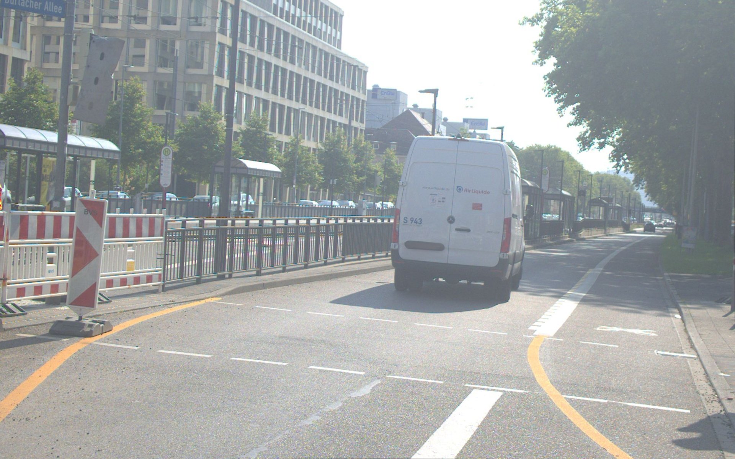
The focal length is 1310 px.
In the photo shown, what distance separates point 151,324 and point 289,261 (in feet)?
29.9

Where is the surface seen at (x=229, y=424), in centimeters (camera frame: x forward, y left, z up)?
(854, 88, -129)

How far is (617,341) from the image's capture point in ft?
53.5

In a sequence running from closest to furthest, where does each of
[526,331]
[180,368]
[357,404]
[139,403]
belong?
[139,403] → [357,404] → [180,368] → [526,331]

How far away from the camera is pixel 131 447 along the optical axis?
7647 mm

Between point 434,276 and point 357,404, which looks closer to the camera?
point 357,404

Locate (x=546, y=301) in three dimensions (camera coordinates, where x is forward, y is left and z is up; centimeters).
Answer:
(2199, -304, -129)

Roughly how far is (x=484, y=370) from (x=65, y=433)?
5203 millimetres

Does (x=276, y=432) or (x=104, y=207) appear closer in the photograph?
(x=276, y=432)

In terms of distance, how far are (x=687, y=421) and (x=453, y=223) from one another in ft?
35.6

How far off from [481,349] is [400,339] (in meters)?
0.87

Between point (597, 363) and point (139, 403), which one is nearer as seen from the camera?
point (139, 403)

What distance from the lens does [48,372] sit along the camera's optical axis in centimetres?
1009

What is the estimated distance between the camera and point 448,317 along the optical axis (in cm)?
1752

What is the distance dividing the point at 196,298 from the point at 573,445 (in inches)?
342

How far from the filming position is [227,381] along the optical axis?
10252 millimetres

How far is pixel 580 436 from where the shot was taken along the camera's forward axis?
915 cm

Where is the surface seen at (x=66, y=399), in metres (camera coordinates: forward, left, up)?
(9.00, 2.05, -1.19)

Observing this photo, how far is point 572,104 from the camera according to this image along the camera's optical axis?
2036 inches

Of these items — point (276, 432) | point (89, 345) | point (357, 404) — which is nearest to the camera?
point (276, 432)

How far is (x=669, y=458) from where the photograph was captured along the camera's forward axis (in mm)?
8653

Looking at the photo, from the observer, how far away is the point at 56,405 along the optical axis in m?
8.75

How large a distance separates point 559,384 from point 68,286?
5.83m
